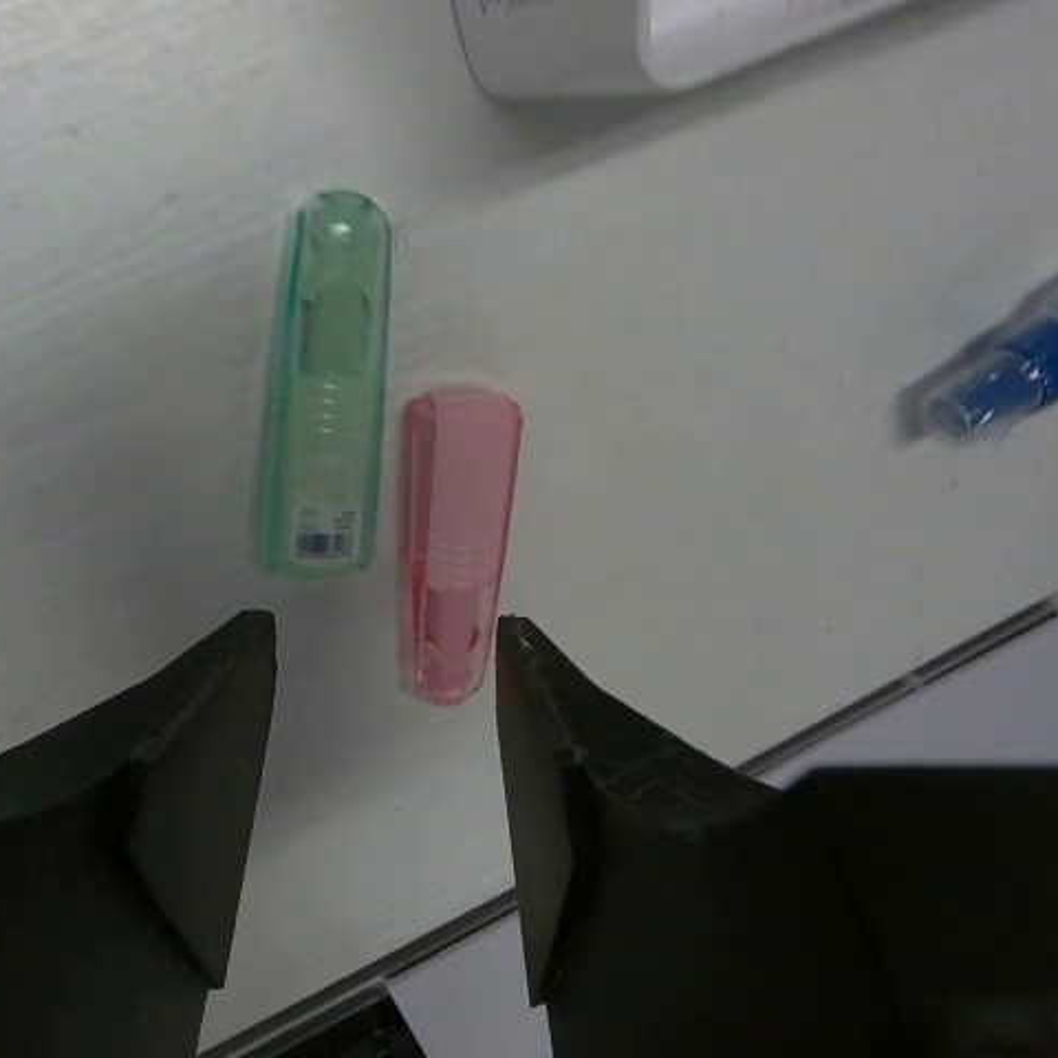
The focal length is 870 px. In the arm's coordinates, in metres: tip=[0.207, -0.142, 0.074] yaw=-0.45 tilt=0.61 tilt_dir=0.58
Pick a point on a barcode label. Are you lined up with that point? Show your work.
Barcode label: pixel (325, 534)
Spot straight below the gripper: (311, 528)
Error right in the picture ≈ 0.003 m
Error up in the picture ≈ -0.002 m
Picture right, in the arm's axes = (cos(yaw), sin(yaw)) = (cos(-0.45), sin(-0.45)) = (0.900, -0.435)
Picture up, in the arm's axes = (-sin(yaw), cos(yaw)) = (0.435, 0.900)
Move = error right × picture right + error up × picture up = 0.003 × (0.900, -0.435) + (-0.002) × (0.435, 0.900) = (0.002, -0.003) m
New position = tip + move = (0.207, -0.142) + (0.002, -0.003) = (0.209, -0.145) m
Length of the move = √(0.002² + (-0.003)²) = 0.004 m
Lined up (within 0.02 m)? 0.004 < 0.02, so yes
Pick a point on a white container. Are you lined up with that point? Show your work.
White container: pixel (534, 49)
Spot straight below the gripper: (311, 528)
Error right in the picture ≈ 0.038 m
Error up in the picture ≈ 0.095 m
Picture right, in the arm's axes = (cos(yaw), sin(yaw)) = (cos(-0.45), sin(-0.45)) = (0.900, -0.435)
Picture up, in the arm's axes = (-sin(yaw), cos(yaw)) = (0.435, 0.900)
Move = error right × picture right + error up × picture up = 0.038 × (0.900, -0.435) + 0.095 × (0.435, 0.900) = (0.076, 0.069) m
New position = tip + move = (0.207, -0.142) + (0.076, 0.069) = (0.283, -0.073) m
Length of the move = √(0.076² + 0.069²) = 0.103 m
Lined up (within 0.02 m)? 0.103 ≥ 0.02, so no
